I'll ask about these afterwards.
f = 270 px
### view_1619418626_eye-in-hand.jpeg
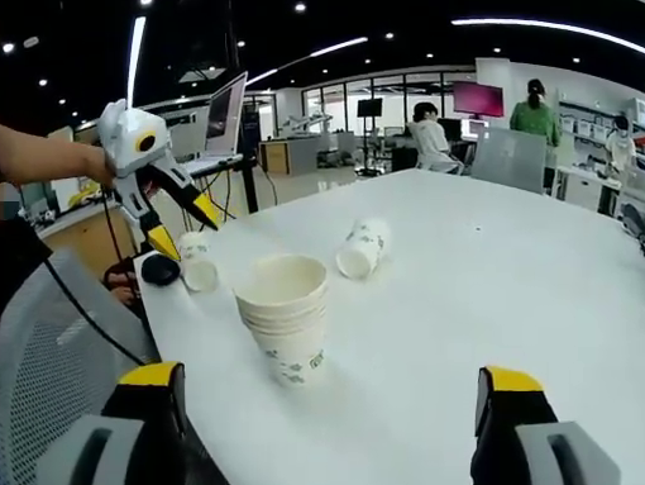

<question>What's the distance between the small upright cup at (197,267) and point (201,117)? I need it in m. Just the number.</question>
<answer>5.70</answer>
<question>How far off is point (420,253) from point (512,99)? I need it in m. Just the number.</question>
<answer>4.74</answer>
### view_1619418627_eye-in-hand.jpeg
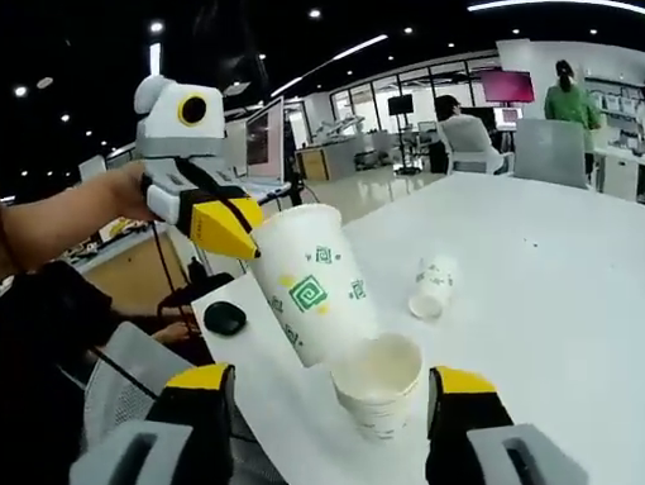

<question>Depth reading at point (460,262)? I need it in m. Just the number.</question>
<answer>0.47</answer>
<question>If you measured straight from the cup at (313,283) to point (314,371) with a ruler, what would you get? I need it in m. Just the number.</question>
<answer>0.24</answer>
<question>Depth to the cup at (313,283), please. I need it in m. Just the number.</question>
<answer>0.13</answer>
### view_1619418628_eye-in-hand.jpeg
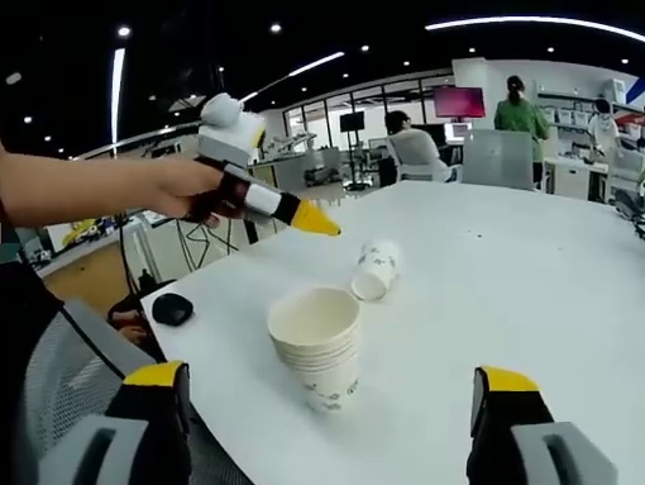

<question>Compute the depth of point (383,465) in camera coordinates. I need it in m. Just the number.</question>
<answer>0.16</answer>
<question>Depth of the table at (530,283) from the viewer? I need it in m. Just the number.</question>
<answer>0.33</answer>
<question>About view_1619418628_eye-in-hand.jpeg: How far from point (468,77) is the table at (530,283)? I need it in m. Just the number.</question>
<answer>4.88</answer>
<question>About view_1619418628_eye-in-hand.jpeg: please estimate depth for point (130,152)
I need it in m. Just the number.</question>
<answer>4.51</answer>
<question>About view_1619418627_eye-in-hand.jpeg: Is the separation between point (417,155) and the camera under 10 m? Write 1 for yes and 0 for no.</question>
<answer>1</answer>
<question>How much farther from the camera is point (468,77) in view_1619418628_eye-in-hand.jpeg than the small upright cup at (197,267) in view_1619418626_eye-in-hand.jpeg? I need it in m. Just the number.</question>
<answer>3.14</answer>
